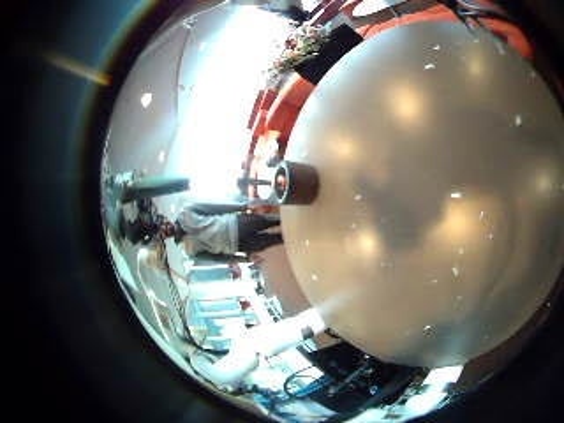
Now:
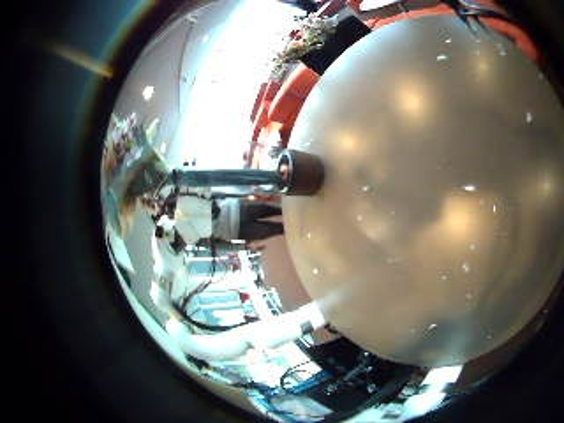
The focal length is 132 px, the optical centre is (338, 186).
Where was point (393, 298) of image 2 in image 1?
[393, 303]
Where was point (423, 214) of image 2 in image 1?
[418, 220]
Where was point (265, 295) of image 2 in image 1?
[266, 303]
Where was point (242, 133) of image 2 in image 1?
[240, 142]
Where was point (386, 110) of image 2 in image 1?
[380, 118]
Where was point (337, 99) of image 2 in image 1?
[332, 108]
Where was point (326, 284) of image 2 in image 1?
[326, 291]
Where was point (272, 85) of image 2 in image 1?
[268, 93]
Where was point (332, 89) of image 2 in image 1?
[327, 98]
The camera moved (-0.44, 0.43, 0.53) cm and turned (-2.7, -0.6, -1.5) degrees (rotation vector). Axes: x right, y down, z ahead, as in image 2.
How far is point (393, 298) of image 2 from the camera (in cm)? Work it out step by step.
In image 1: (393, 303)
Lens distortion: too large to triangulate
Depth ≈ 17.7 cm
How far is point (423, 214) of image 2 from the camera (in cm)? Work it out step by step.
In image 1: (418, 220)
Lens distortion: too large to triangulate
Depth ≈ 16.8 cm
